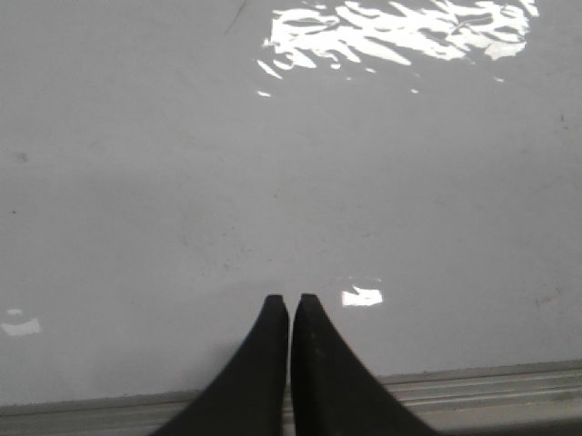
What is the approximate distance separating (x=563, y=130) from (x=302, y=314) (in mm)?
115

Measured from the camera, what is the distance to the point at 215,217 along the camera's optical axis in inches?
5.66

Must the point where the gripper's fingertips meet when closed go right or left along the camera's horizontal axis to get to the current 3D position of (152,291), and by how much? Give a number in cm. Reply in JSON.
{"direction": "left", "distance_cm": 4.3}

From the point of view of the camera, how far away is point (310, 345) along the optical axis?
0.087m

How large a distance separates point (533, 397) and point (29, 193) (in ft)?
0.560

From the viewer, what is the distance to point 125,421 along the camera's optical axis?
0.440ft

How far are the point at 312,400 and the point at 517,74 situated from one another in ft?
0.450

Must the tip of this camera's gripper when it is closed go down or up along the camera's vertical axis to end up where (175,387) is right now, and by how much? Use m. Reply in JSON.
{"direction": "down", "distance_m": 0.024}

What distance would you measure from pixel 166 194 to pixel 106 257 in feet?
0.088

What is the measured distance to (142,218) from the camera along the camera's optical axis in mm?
142

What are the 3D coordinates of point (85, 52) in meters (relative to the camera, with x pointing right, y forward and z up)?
(-0.067, 0.147, 0.048)

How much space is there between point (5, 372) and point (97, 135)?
0.253 feet

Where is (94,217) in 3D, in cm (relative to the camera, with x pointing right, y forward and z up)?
(-6.2, 14.2, -0.6)

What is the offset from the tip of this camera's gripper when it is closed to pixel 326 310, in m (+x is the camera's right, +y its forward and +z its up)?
(0.012, 0.026, -0.002)

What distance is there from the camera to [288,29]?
0.155m

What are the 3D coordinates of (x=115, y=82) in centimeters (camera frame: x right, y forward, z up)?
(-5.7, 14.6, 3.8)

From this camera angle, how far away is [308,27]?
15.6 centimetres

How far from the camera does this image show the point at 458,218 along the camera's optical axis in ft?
0.480

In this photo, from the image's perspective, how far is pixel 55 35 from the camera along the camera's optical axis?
146mm

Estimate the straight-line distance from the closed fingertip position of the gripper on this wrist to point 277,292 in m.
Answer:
0.027

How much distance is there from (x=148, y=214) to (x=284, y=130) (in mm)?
51

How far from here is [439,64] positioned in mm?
156
